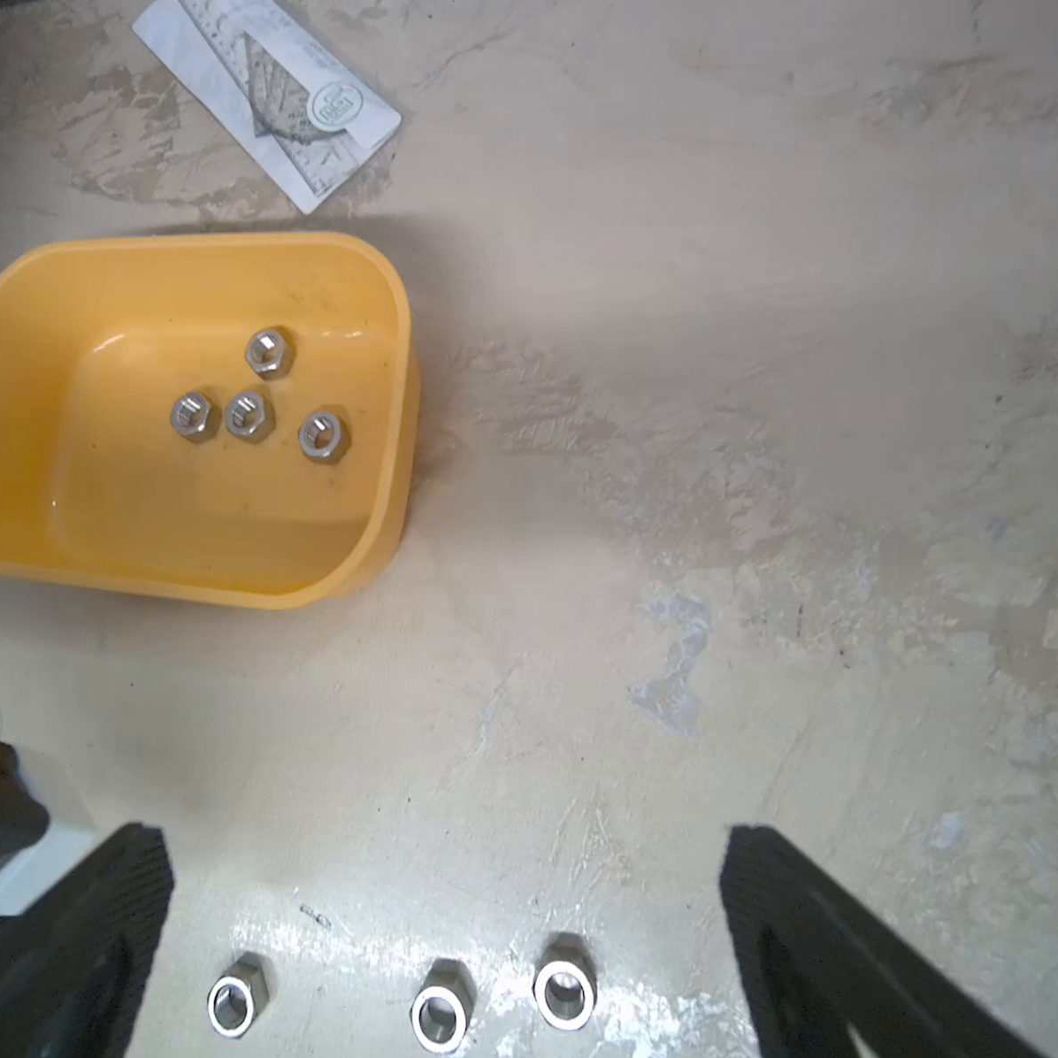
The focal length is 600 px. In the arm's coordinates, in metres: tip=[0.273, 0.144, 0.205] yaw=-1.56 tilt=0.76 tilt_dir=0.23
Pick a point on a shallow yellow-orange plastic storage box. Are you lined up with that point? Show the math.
Shallow yellow-orange plastic storage box: pixel (0, 440)
Spot straight below the gripper: (533, 762)
Offset right in the image: about -0.288 m
Offset up in the image: about 0.155 m
Image right, in the arm's axes = (cos(yaw), sin(yaw)) = (cos(-1.56), sin(-1.56)) = (0.011, -1.000)
Image up, in the arm's axes = (-sin(yaw), cos(yaw)) = (1.000, 0.011)
Move = offset right * image right + offset up * image up = -0.288 * (0.011, -1.000) + 0.155 * (1.000, 0.011) = (0.152, 0.290) m
Goal = tip + move = (0.273, 0.144) + (0.152, 0.290) = (0.425, 0.434) m
Distance to move = sqrt(0.152^2 + 0.290^2) = 0.327 m
Lined up (within 0.02 m)? 0.327 >= 0.02, so no
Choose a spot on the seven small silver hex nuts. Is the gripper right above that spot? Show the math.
Seven small silver hex nuts: pixel (248, 414)
Spot straight below the gripper: (533, 762)
Offset right in the image: about -0.156 m
Offset up in the image: about 0.174 m
Image right, in the arm's axes = (cos(yaw), sin(yaw)) = (cos(-1.56), sin(-1.56)) = (0.011, -1.000)
Image up, in the arm's axes = (-sin(yaw), cos(yaw)) = (1.000, 0.011)
Move = offset right * image right + offset up * image up = -0.156 * (0.011, -1.000) + 0.174 * (1.000, 0.011) = (0.172, 0.158) m
Goal = tip + move = (0.273, 0.144) + (0.172, 0.158) = (0.445, 0.302) m
Distance to move = sqrt(0.172^2 + 0.158^2) = 0.234 m
Lined up (within 0.02 m)? 0.234 >= 0.02, so no
